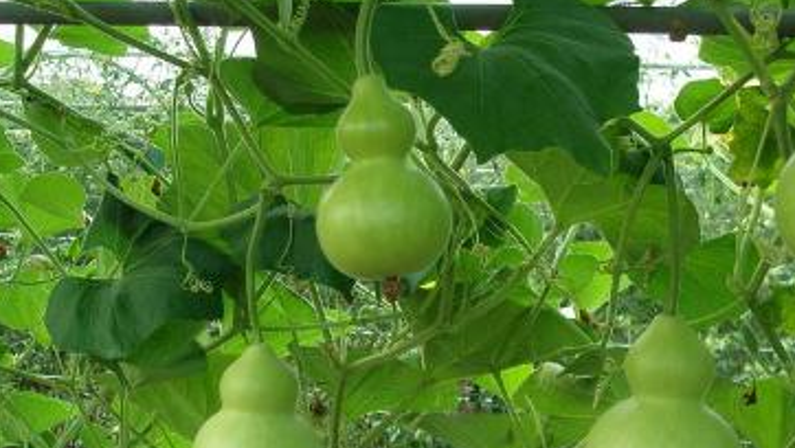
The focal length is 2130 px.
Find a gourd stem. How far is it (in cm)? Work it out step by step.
Location: (673, 233)
Edge pixels: (670, 152), (677, 312)
Size in the image = sqrt((677 - 670)^2 + (312 - 152)^2) = 160 px
Physical size ≈ 11.4 cm
Distance from the camera = focal length * physical size / size in the image = 2130 * 11.4 / 160 = 151.8 cm
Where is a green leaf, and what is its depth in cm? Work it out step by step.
Location: (519, 73)
Edge pixels: (374, 47), (635, 95)
Size in the image = sqrt((635 - 374)^2 + (95 - 47)^2) = 265 px
Physical size ≈ 16.6 cm
Distance from the camera = focal length * physical size / size in the image = 2130 * 16.6 / 265 = 133.4 cm
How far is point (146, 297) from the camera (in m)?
1.745
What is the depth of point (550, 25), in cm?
138.8
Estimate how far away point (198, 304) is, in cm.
176.1
